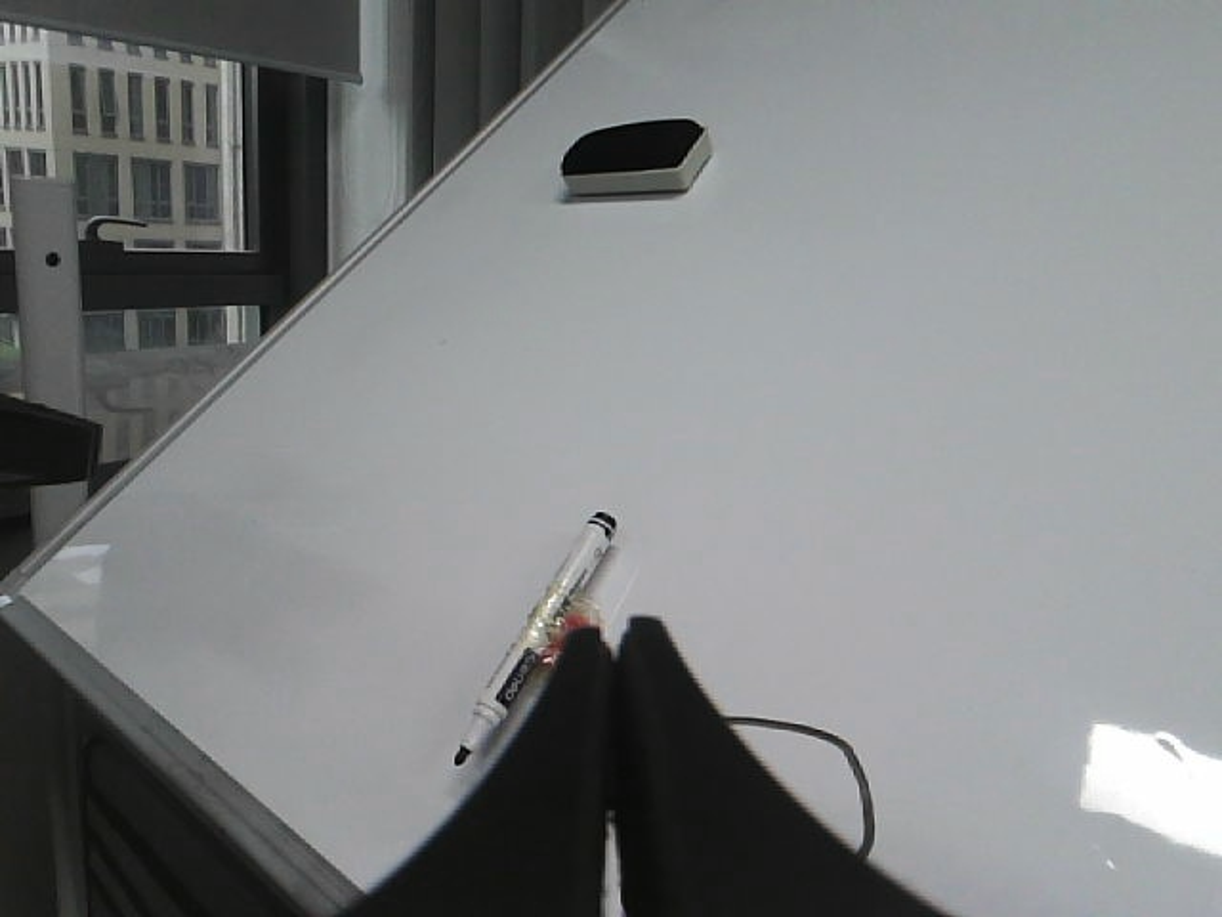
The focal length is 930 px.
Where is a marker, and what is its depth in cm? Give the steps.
Pixel: (506, 682)
Endpoints: (457, 765), (608, 517)
Apparent size = √((608 − 457)² + (765 − 517)²) = 290 px
Real size ≈ 13.7 cm
Depth = focal length × real size ÷ apparent size = 930 × 13.7 ÷ 290 = 43.9 cm
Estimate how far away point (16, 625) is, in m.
0.64
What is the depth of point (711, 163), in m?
0.70
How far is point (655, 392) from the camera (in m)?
0.56
